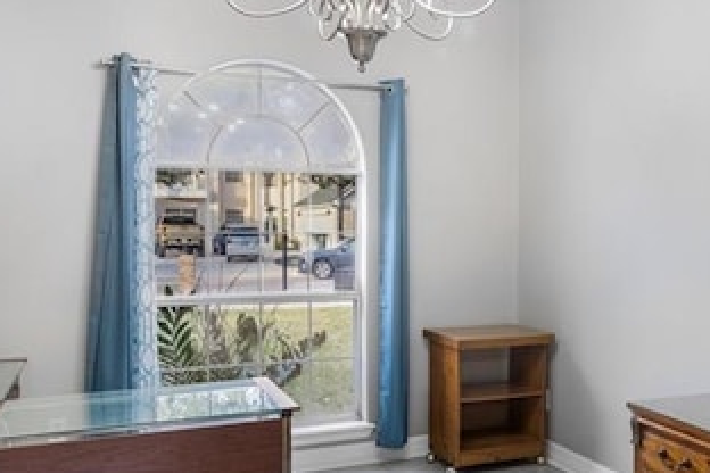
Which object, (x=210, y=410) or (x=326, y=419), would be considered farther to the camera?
(x=326, y=419)

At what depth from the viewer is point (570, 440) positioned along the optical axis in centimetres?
415

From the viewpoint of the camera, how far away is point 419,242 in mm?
4541

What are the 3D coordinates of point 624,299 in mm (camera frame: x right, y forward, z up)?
(1397, 3687, -323)

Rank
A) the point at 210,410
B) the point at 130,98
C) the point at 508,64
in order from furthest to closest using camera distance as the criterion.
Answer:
the point at 508,64 > the point at 130,98 > the point at 210,410

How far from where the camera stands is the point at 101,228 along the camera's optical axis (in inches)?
153

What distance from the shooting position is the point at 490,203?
4.70 meters

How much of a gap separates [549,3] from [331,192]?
67.9 inches

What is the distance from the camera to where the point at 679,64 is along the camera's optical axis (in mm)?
3317

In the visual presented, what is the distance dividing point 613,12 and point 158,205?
104 inches

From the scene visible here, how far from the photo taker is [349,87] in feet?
14.4

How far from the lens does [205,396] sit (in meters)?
2.86

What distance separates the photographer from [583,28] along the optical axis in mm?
4039

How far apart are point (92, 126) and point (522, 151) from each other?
2.49m

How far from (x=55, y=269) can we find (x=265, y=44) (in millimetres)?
1616

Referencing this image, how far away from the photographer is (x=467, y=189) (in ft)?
15.2

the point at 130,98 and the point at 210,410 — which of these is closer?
the point at 210,410

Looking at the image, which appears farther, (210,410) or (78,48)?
(78,48)

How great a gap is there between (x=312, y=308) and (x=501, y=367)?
4.07 ft

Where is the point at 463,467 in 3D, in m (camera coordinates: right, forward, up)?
(0.63, 4.16, -1.32)

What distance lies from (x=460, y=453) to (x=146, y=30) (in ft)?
9.37

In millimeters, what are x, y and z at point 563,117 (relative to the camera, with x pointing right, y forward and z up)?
(1219, 4234, 696)

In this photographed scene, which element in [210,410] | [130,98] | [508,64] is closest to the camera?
[210,410]
